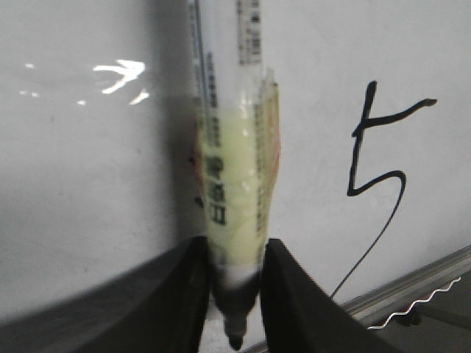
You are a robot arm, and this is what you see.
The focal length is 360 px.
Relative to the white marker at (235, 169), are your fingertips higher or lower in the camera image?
lower
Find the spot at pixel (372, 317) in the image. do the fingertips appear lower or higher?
higher
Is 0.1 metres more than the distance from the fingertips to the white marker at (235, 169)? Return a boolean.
true
